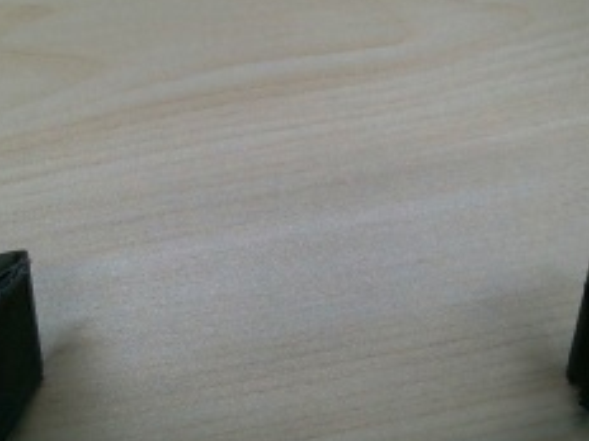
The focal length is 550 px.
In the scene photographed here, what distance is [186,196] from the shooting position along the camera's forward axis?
0.112m

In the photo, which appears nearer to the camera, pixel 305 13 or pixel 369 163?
pixel 369 163

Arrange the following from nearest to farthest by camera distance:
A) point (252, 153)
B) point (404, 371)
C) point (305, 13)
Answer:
point (404, 371) → point (252, 153) → point (305, 13)

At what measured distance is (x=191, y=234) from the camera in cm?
10.8

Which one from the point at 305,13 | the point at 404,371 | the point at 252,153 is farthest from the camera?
the point at 305,13

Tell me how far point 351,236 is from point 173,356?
41 mm

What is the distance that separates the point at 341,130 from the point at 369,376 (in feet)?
0.176

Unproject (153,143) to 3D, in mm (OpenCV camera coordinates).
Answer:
(-31, -17, 118)

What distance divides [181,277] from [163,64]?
55mm

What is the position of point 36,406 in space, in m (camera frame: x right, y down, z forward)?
(-0.044, 0.032, 0.090)

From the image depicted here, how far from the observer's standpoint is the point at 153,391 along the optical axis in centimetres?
9.3

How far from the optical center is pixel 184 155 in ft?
0.383

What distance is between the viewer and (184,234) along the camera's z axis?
10.8cm

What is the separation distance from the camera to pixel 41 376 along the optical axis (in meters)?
0.092

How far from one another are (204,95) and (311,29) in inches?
1.28

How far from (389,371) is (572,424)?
3.2 centimetres

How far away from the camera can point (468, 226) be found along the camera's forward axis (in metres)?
0.113

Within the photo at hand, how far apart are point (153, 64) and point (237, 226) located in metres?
0.048

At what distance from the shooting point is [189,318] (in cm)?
10.0

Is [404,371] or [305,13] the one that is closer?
[404,371]

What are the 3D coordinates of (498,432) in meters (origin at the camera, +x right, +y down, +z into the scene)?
(0.034, 0.036, 0.094)

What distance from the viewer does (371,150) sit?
120 mm

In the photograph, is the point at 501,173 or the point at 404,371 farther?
the point at 501,173
